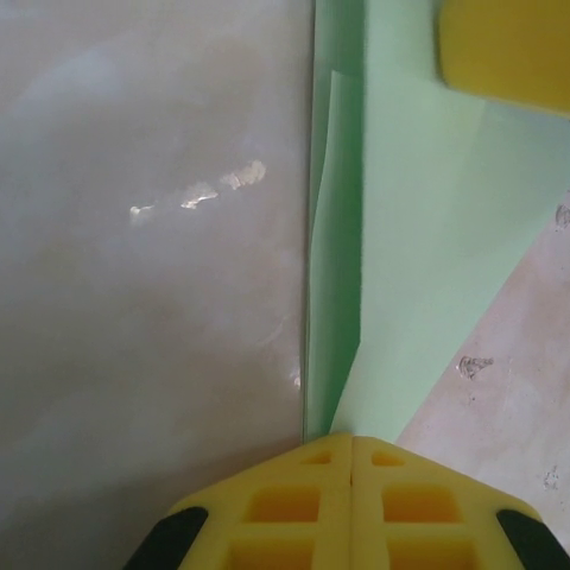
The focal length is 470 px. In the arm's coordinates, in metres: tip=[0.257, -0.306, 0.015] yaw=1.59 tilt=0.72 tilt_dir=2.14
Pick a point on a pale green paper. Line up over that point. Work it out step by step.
Pale green paper: pixel (468, 177)
Spot straight below the gripper: (344, 454)
Error right in the picture ≈ 0.032 m
Error up in the picture ≈ 0.058 m
Picture right, in the arm's axes = (cos(yaw), sin(yaw)) = (cos(1.59), sin(1.59)) = (-0.019, 1.000)
Picture up, in the arm's axes = (-sin(yaw), cos(yaw)) = (-1.000, -0.019)
Move = error right × picture right + error up × picture up = 0.032 × (-0.019, 1.000) + 0.058 × (-1.000, -0.019) = (-0.059, 0.031) m
Target = tip + move = (0.257, -0.306) + (-0.059, 0.031) = (0.198, -0.275) m
Distance to move = √((-0.059)² + 0.031²) = 0.067 m
Lined up before the move (within 0.02 m)? 0.067 ≥ 0.02, so no
